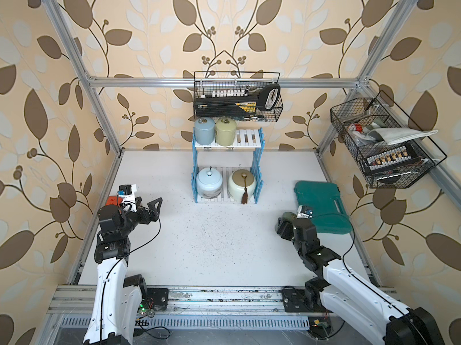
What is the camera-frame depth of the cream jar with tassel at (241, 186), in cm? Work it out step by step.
Opposite edges: (241, 168), (241, 204)
Real span ≈ 16.1 cm
Span in the image = 204 - 168 = 36 px
Focal length ≈ 210 px
Depth = focal length * real span / span in the image = 210 * 16.1 / 36 = 93.9 cm
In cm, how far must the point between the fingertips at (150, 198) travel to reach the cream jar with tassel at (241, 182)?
39.4
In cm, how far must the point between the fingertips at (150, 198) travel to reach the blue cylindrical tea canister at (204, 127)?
33.9
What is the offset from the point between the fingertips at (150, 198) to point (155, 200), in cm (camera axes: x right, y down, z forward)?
3.3, -0.1, -6.4
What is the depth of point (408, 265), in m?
0.740
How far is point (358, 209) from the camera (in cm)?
97.3
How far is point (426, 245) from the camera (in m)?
0.668
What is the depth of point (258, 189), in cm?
95.5
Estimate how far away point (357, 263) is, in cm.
84.4
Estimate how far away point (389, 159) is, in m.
0.685
